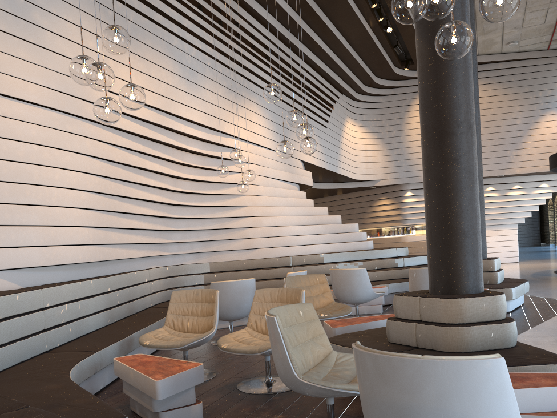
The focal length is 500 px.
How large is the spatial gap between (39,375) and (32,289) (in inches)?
36.0

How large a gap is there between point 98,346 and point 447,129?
3.26 metres

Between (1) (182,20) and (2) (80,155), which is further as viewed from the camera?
(1) (182,20)

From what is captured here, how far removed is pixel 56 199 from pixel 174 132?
2.40m

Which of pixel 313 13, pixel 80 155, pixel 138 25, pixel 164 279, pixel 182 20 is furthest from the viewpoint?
pixel 313 13

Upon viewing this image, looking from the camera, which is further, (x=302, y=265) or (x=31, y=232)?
(x=302, y=265)

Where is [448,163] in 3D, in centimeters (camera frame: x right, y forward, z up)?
(118, 355, 31)

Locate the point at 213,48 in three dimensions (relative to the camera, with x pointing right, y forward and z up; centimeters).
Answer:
(-98, 790, 241)

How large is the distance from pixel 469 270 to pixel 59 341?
134 inches

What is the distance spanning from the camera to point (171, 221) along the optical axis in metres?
7.41

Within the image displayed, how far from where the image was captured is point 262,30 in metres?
9.71

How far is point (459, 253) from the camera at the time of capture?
350 cm

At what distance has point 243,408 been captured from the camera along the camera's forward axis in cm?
344

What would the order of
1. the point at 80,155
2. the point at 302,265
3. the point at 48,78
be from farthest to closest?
the point at 302,265 > the point at 80,155 > the point at 48,78

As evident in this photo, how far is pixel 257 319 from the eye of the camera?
4286 millimetres

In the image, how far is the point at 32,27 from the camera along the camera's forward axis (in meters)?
4.62

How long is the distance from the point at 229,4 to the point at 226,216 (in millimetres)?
3425

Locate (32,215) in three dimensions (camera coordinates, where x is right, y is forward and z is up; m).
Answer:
(-2.14, 4.35, -0.06)

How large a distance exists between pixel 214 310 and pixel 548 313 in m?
4.64

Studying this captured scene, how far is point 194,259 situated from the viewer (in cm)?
808

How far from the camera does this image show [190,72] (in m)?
7.05

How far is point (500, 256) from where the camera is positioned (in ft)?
54.0

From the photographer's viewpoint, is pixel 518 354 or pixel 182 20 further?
pixel 182 20
